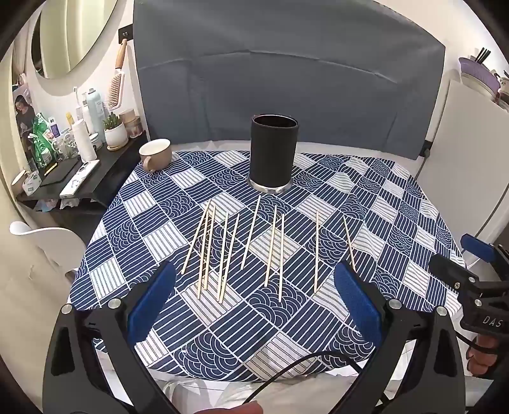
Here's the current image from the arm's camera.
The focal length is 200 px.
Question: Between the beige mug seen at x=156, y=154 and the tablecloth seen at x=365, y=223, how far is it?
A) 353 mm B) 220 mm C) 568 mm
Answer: C

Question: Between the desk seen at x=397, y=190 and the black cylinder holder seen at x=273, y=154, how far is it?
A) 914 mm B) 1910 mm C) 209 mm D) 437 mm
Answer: D

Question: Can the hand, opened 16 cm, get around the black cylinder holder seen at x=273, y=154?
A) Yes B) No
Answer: A

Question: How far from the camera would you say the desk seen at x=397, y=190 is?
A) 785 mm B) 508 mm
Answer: B

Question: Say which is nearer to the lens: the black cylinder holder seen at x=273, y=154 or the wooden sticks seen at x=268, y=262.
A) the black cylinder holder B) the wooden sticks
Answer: B

